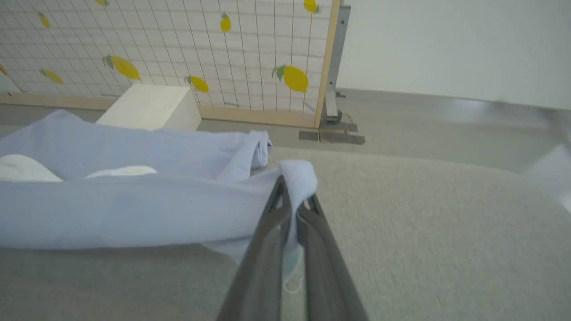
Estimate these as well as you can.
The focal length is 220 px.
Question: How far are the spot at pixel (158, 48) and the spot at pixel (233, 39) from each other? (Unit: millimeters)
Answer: ~254 mm

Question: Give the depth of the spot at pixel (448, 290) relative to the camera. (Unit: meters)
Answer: ~0.190 m

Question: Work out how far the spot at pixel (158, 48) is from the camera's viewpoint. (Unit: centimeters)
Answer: ~68.6 cm

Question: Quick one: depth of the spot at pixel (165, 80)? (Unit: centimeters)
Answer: ~77.6 cm

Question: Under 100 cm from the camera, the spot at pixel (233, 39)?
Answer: yes

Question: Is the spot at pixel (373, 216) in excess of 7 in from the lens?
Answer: yes

